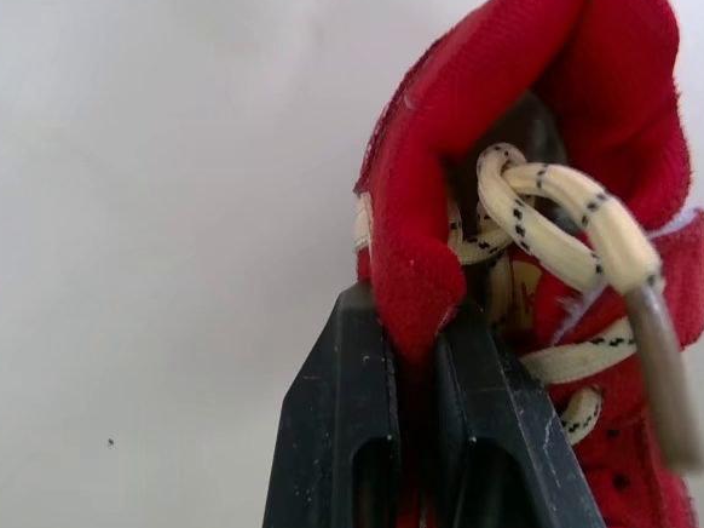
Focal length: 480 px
The point at (650, 246) is how far from the point at (517, 207) in cm? Leave out the unit. Answer: 1.8
I'm checking: the point at (449, 325) further than 3 centimeters from the camera? Answer: Yes
Is the point at (650, 246) located more distant from the camera compared to the point at (469, 210)? Answer: No
What distance separates the point at (480, 145) from the point at (449, 325) in cm? Leave out the unit. Answer: 3.1
distance camera the point at (466, 114)
Report lengths in cm. Leave out the unit. Answer: 7.1
camera to the point at (628, 155) distance pls
Report lengths in cm. Leave out the unit. Answer: 7.5
I'd like the distance from the camera to the point at (480, 145). Report lengths in cm. Leave out the unit. Answer: 8.1
Does the point at (517, 207) lie beyond 3.7 centimeters of the camera? Answer: Yes
